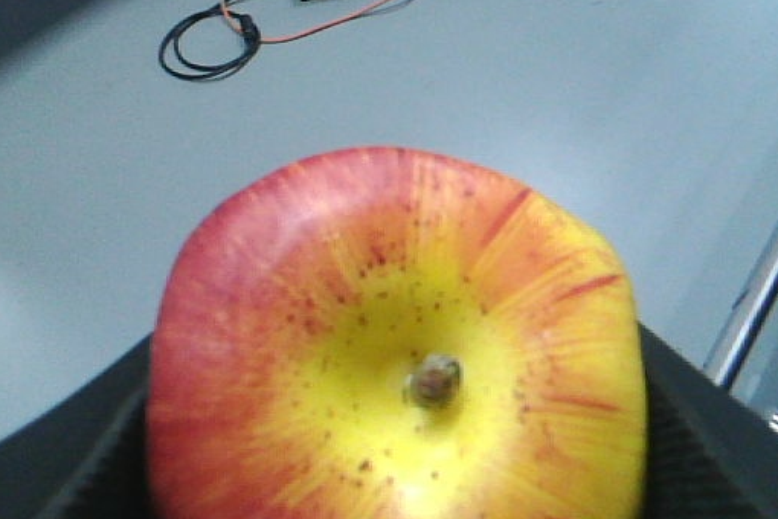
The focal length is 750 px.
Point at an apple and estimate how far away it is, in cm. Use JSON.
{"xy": [398, 374], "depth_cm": 8.9}
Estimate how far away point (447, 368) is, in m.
0.088
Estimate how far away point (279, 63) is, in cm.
150.0
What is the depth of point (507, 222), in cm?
9.5
